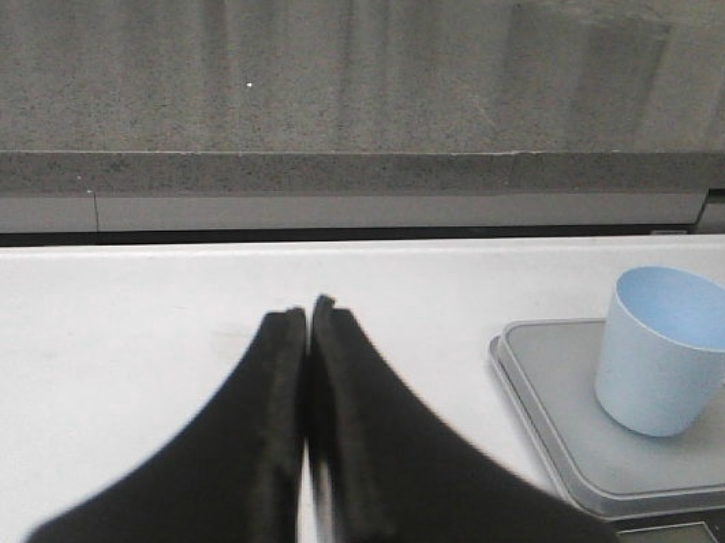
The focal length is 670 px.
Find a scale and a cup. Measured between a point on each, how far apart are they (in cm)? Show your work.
Scale: pixel (668, 494), depth ≈ 37.3 cm
Cup: pixel (671, 345), depth ≈ 36.5 cm
Offset across the image ≈ 8.4 cm
Depth offset = 37.3 − 36.5 = 0.8 cm
Total distance = √(offset across the image² + depth offset²) = √(8.4² + 0.8²) = 8.4 cm
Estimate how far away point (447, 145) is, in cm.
60.8
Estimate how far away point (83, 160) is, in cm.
56.2
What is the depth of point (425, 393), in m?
0.478
